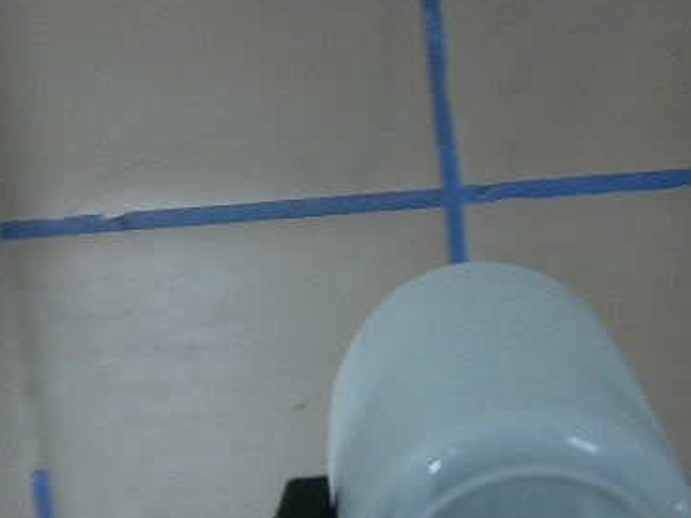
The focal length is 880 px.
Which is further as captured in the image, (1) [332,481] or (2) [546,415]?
(1) [332,481]

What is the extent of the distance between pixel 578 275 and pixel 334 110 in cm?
15.8

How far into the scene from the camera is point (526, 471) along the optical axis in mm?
118

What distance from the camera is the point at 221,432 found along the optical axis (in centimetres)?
50.6

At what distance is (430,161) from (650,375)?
0.544 ft

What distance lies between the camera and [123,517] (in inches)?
20.60

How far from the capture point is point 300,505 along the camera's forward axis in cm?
14.6

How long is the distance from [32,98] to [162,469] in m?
0.217

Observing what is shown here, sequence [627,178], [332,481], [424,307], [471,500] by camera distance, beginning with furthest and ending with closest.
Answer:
1. [627,178]
2. [424,307]
3. [332,481]
4. [471,500]

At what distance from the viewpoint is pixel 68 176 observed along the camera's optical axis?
1.627ft

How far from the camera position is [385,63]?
18.04 inches

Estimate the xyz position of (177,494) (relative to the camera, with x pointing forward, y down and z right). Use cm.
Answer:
(51.6, 13.2, -9.3)

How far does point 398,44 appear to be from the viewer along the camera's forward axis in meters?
0.455

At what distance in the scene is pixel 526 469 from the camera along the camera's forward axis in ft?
0.387

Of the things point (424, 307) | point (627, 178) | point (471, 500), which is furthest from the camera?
point (627, 178)

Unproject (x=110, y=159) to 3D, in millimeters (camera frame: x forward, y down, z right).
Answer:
(491, -55, -127)

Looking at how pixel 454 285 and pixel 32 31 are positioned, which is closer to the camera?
pixel 454 285

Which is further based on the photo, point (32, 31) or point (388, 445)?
point (32, 31)

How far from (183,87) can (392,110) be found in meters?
0.113

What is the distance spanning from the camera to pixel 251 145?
477 mm

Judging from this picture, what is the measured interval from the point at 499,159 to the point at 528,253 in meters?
0.053

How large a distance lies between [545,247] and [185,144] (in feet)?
0.661

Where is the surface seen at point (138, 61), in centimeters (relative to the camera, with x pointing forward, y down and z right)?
(47.9, -10.6, -11.1)
